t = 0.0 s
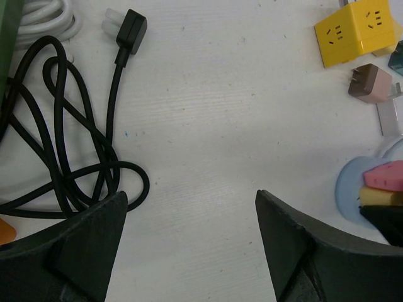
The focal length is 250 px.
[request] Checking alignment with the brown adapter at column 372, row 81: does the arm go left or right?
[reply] right
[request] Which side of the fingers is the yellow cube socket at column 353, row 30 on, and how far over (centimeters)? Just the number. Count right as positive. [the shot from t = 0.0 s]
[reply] 17.8
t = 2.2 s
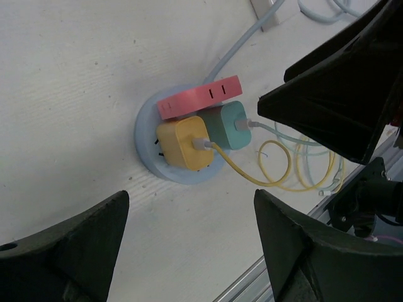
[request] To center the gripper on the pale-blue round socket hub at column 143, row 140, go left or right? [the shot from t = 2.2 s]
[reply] left
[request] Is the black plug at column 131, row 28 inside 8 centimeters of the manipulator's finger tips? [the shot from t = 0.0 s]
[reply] no
